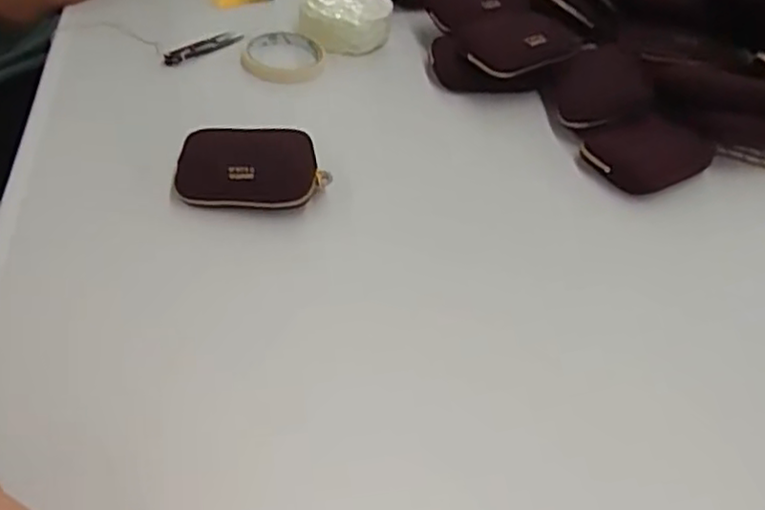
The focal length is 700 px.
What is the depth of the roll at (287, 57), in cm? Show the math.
Endpoints: (240, 57), (324, 57)
Physical size ≈ 9.2 cm
Size in pixels = 324 − 240 = 84 px
Distance from the camera = focal length × physical size ÷ size in pixels = 700 × 9.2 ÷ 84 = 76.7 cm
